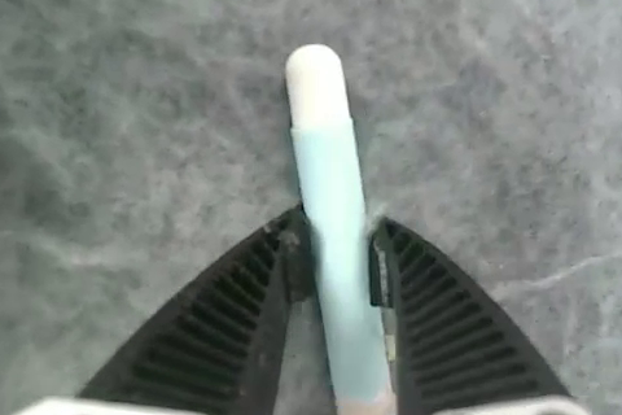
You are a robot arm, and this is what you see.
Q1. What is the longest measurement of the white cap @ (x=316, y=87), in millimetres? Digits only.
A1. 18

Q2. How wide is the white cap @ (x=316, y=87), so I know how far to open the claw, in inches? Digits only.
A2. 0.5

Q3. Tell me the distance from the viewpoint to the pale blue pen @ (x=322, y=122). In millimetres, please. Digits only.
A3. 132

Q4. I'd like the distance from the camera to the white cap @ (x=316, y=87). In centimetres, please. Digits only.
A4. 13.1

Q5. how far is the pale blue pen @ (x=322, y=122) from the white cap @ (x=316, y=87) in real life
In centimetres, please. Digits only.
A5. 0.8

